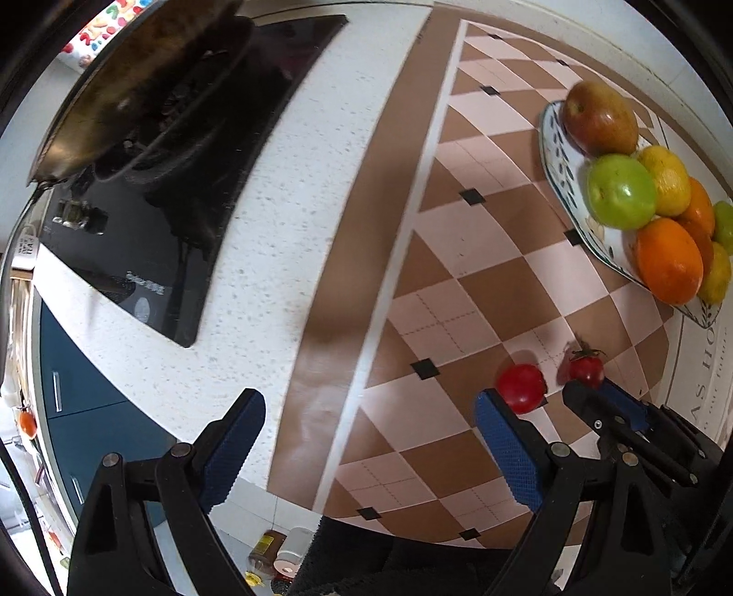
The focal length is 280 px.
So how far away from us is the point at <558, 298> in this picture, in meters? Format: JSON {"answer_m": 0.161}
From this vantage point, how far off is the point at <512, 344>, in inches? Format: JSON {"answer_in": 6.5}
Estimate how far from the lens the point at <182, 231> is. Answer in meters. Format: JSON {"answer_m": 0.197}
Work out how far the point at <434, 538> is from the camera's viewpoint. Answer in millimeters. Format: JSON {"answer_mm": 163}
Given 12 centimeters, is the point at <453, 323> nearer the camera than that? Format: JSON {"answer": false}
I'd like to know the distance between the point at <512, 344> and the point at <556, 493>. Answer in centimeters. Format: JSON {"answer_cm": 12.7}
